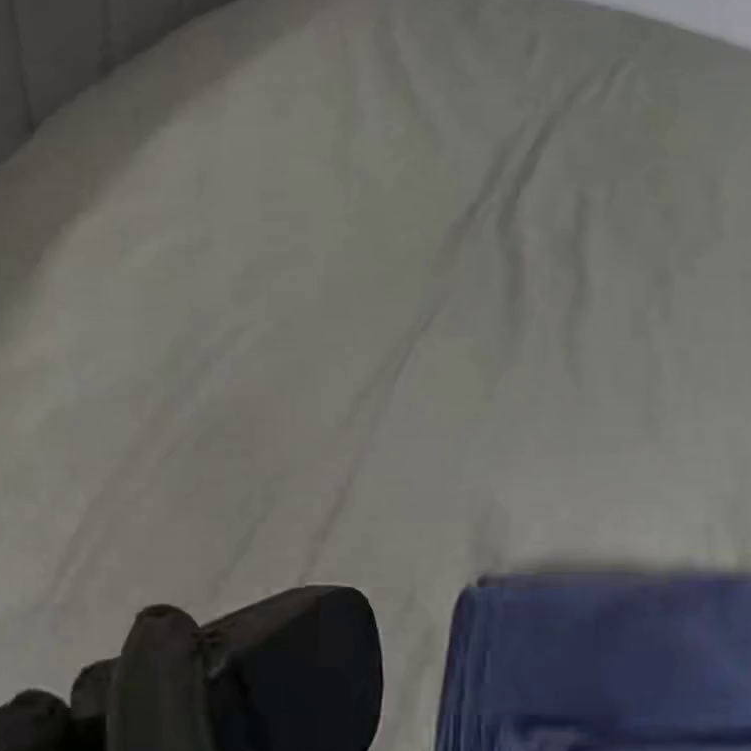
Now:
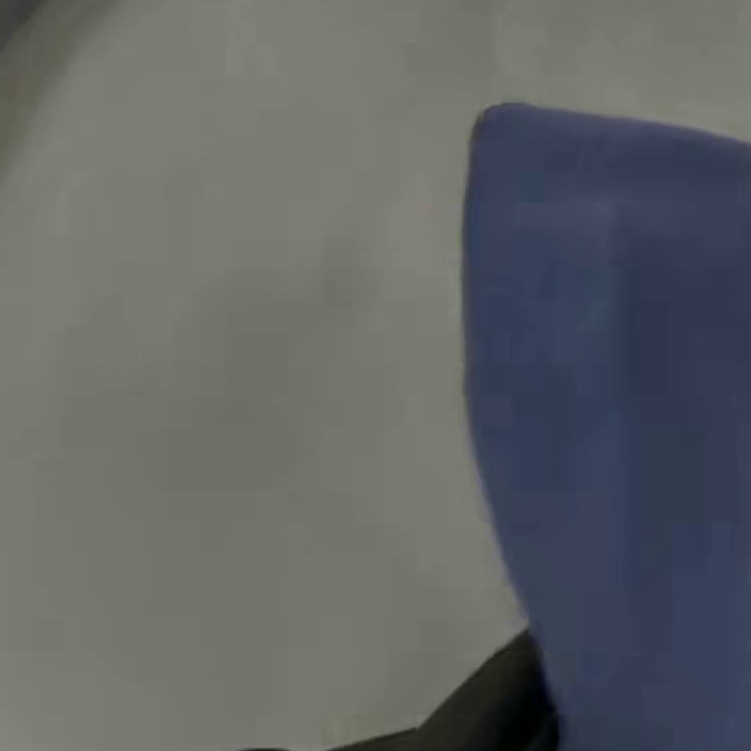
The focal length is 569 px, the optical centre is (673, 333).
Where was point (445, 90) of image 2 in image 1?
[476, 252]
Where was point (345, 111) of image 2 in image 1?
[395, 253]
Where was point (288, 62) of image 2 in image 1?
[351, 199]
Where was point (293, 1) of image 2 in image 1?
[358, 145]
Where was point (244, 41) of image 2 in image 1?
[315, 170]
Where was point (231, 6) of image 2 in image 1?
[305, 134]
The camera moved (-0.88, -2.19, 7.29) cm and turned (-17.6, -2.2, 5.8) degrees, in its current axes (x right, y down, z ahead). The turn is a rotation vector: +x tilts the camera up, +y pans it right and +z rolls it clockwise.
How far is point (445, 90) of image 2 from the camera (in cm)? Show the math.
Match in image 1: (476, 252)
Lens distortion: too large to triangulate
Estimated depth ≈ 28.6 cm
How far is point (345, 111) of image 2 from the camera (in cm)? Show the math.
Match in image 1: (395, 253)
Lens distortion: too large to triangulate
Estimated depth ≈ 26.4 cm
